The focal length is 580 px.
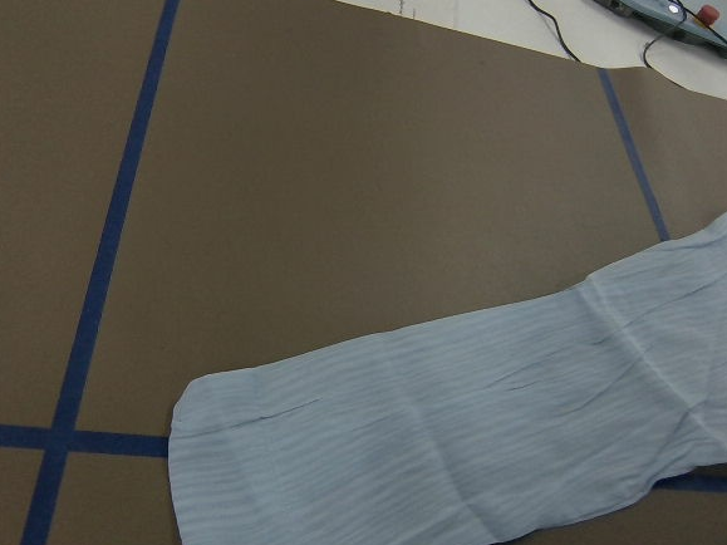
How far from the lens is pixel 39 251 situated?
31.3 centimetres

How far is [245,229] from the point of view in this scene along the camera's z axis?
1.183ft

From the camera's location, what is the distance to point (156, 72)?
0.41 metres

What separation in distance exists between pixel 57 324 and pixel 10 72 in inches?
7.41

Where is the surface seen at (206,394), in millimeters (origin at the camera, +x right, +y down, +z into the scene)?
(-80, 62, 295)

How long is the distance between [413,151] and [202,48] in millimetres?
175

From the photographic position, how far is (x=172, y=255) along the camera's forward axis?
0.34 meters

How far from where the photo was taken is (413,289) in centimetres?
37.2

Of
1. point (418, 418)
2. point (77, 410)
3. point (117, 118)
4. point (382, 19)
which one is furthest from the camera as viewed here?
point (382, 19)

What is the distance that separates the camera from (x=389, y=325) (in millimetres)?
353

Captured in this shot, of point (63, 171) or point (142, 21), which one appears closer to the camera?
point (63, 171)

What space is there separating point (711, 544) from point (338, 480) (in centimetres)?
22.3

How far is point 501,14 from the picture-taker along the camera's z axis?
0.80 m

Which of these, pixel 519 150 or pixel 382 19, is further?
pixel 382 19

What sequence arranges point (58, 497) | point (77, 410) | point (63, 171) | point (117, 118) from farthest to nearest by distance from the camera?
point (117, 118)
point (63, 171)
point (77, 410)
point (58, 497)

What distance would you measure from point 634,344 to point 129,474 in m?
0.33

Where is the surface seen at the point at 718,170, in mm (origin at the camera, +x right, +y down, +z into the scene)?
(330, -95, 548)

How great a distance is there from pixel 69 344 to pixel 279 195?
0.16 metres

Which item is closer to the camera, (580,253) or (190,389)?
(190,389)

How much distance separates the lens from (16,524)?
244mm

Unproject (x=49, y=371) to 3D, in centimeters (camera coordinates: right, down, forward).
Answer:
(-15.3, 4.8, 28.2)

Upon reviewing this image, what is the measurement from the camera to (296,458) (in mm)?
292

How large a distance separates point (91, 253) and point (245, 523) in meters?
0.17
